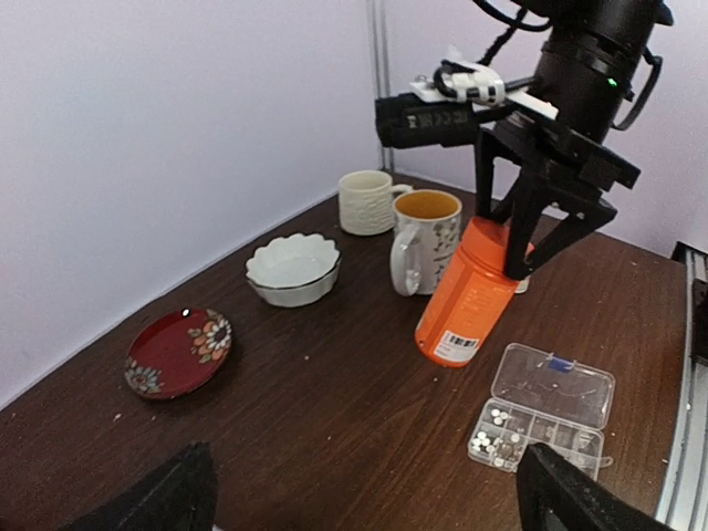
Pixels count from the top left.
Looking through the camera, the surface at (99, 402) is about 0.380m away.
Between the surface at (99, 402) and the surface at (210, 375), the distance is 0.175m.
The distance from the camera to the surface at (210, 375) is 0.394m.
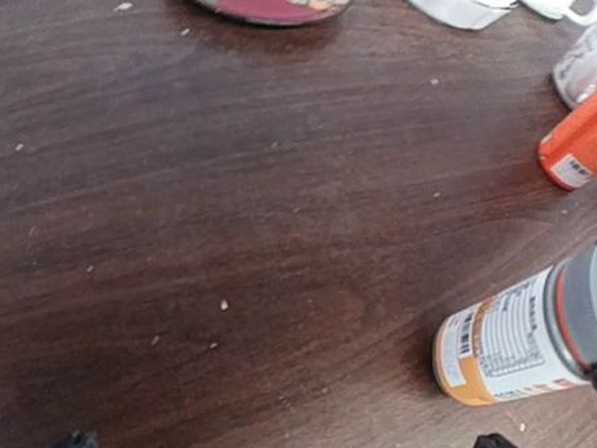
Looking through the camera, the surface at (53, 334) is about 0.197m away.
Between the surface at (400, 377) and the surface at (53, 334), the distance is 0.182m.
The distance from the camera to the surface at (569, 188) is 0.341m.
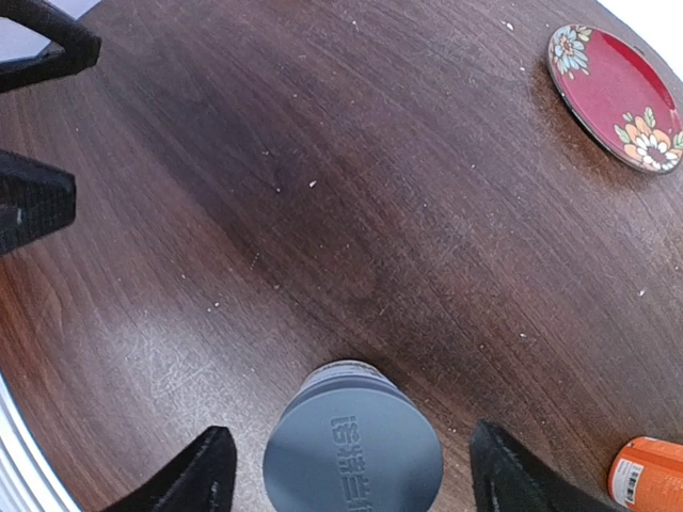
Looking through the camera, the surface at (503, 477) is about 0.063m away.
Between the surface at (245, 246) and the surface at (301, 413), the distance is 0.140m.
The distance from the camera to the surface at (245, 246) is 0.213m.
